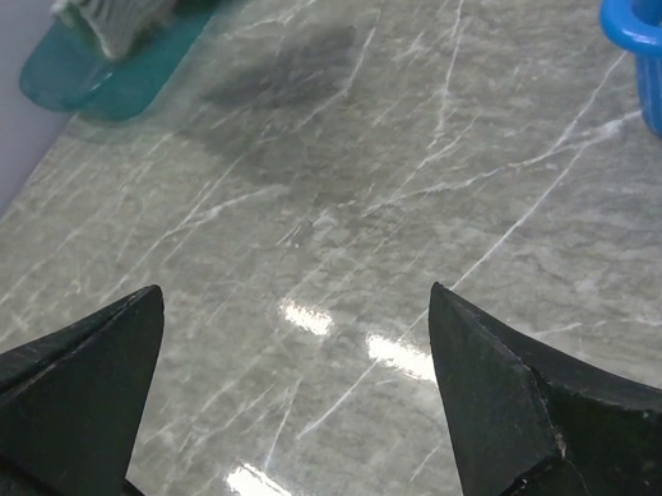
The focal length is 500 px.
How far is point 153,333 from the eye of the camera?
0.14 meters

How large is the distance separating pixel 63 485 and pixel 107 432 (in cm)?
1.9

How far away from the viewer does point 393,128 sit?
497 millimetres

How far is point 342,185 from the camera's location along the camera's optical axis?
490 millimetres

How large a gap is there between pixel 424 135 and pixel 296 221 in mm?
147

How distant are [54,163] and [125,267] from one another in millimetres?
287

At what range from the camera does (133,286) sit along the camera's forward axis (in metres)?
0.54

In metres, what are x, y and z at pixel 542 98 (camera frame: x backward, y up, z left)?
(-0.445, 0.132, -0.187)

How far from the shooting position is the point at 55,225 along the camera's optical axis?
0.66 m

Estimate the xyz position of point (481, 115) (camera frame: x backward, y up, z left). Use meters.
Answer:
(-0.463, 0.122, -0.138)

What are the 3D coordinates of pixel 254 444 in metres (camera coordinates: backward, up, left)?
(-0.405, -0.159, 0.062)

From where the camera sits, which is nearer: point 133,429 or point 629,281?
point 133,429

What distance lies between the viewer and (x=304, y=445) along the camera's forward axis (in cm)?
38.9

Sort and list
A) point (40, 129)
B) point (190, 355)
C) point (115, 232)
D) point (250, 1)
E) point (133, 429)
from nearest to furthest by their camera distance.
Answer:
point (133, 429) → point (190, 355) → point (115, 232) → point (250, 1) → point (40, 129)

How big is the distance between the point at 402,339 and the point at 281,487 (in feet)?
0.48

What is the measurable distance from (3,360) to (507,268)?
0.36 metres

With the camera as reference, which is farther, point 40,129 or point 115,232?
point 40,129

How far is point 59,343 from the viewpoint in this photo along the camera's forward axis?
9.6 cm

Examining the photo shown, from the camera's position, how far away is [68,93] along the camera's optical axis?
627mm

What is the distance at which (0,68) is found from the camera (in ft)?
2.34

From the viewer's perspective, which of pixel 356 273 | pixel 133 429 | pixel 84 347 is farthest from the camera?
pixel 356 273

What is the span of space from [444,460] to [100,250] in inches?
17.97

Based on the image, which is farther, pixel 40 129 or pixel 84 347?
pixel 40 129
